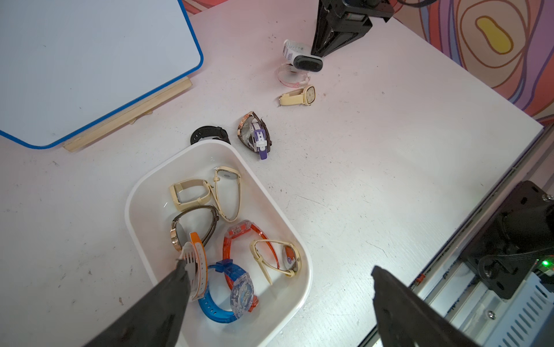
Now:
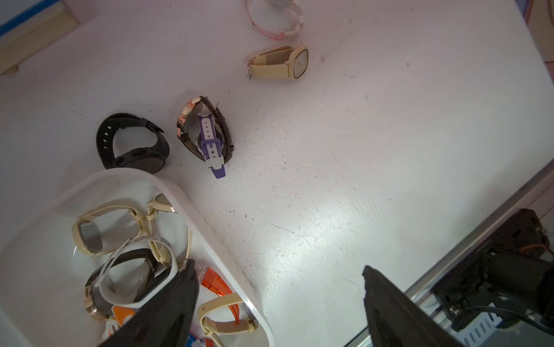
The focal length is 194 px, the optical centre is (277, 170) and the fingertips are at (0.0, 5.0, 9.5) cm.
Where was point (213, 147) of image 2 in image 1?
[260, 134]
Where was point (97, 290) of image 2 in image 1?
[179, 226]
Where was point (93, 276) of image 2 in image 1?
[177, 217]
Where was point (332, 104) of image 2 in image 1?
[335, 117]
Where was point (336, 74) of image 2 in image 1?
[334, 101]
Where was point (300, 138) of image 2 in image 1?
[315, 138]
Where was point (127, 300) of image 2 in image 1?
[198, 235]
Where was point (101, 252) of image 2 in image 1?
[183, 205]
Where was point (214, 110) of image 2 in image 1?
[260, 120]
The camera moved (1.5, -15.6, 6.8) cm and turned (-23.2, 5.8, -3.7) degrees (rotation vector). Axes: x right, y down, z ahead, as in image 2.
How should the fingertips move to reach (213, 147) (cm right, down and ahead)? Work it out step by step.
Same point in image 1: (260, 134)
Lens distortion: small
With the camera's turn undone = (260, 134) rotated by (23.2, -5.8, 3.7) degrees = (240, 37)
Shift in y = 37 - 147 = -110 px
Pixels from centre = 37 - 170 = -133 px
Depth = (focal length * move down - pixels from centre * move ahead) / shift = (194 * (-15.6) - (-133) * 6.8) / (-110) = (-3026.4 - (-904.4)) / (-110) = -2122 / (-110) = 19.3 cm
Right of the camera = (x - centre x) * depth / focal length = (213 - 277) * 19.3 / 194 = -6.4 cm
Down from the camera = (y - centre y) * depth / focal length = (147 - 170) * 19.3 / 194 = -2.3 cm
From the fingertips = (right, down, depth) - fingertips = (-6.4, -2.3, 19.3) - (0.0, 5.0, 9.5) = (-6.4, -7.3, 9.8) cm
Between the fingers? no
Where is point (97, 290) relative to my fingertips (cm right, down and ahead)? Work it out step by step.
Same point in image 1: (179, 226)
Lens distortion: small
With the camera's turn undone = (179, 226) rotated by (23.2, -5.8, 3.7) degrees = (155, 139)
Shift in y = 139 - 290 = -151 px
Pixels from centre = 139 - 170 = -31 px
Depth = (focal length * move down - pixels from centre * move ahead) / shift = (194 * (-15.6) - (-31) * 6.8) / (-151) = (-3026.4 - (-210.8)) / (-151) = -2815.6 / (-151) = 18.6 cm
Right of the camera ~ -17.4 cm
Down from the camera ~ 10.7 cm
From the fingertips = (right, down, depth) - fingertips = (-17.4, 10.7, 18.6) - (0.0, 5.0, 9.5) = (-17.4, 5.7, 9.1) cm
Between the fingers? no
